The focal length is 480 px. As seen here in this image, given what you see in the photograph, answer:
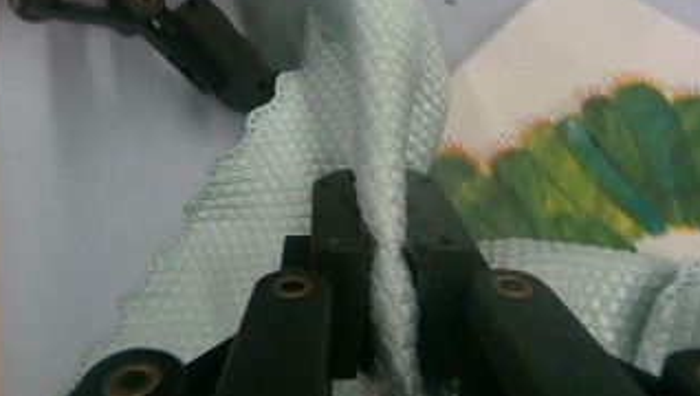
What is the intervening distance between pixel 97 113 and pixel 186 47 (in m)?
0.049

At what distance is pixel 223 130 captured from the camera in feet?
0.488

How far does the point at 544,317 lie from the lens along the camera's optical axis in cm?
6.4

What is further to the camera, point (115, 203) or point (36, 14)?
point (115, 203)

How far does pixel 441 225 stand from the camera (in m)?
0.081

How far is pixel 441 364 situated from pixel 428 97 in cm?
5.8

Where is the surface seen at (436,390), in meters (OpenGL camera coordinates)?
(0.014, -0.032, -0.081)

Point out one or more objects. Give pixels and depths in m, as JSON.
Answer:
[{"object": "cloth", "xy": [359, 126], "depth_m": 0.094}]

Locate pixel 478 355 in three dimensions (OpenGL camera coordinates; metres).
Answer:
(0.017, -0.021, -0.066)

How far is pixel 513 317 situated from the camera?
64 mm

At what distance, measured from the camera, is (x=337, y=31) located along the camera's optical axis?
11.3 centimetres

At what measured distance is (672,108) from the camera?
13.3cm

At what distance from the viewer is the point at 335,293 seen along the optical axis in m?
0.075

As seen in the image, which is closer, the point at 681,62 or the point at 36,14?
the point at 36,14

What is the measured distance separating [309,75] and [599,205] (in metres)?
0.080

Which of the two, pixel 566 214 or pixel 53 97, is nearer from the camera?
pixel 566 214

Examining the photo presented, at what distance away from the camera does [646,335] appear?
0.083 m

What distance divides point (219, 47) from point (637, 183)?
0.114 meters
